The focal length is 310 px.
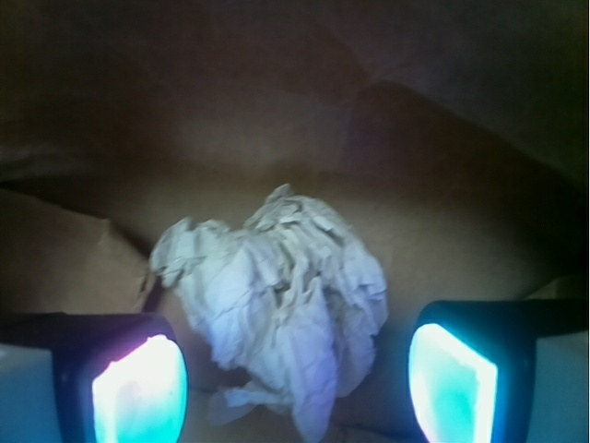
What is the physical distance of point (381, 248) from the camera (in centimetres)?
10.3

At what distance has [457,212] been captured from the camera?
9.8 centimetres

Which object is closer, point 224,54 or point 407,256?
point 224,54

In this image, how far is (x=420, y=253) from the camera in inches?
3.97

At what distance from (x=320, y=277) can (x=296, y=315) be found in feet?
0.036

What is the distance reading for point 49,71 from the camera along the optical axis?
0.074 metres

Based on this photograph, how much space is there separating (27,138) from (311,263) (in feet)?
0.357

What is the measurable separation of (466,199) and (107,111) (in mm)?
118

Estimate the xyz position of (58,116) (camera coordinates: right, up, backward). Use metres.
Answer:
(-0.071, 0.035, -0.092)

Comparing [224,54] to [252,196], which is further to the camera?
[252,196]

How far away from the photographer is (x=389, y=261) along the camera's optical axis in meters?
0.102

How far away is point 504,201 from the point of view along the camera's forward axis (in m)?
0.093

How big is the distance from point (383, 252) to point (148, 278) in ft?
0.266

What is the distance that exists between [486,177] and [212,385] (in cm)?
11.2

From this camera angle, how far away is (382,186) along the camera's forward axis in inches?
3.95

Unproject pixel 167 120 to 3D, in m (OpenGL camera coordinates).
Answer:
(-0.036, 0.034, -0.095)

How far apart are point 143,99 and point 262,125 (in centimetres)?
3.6

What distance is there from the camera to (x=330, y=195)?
0.341ft

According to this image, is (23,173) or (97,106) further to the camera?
(23,173)

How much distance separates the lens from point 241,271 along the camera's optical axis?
0.071 m

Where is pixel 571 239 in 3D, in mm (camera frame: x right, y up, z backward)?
(92, -4, -88)
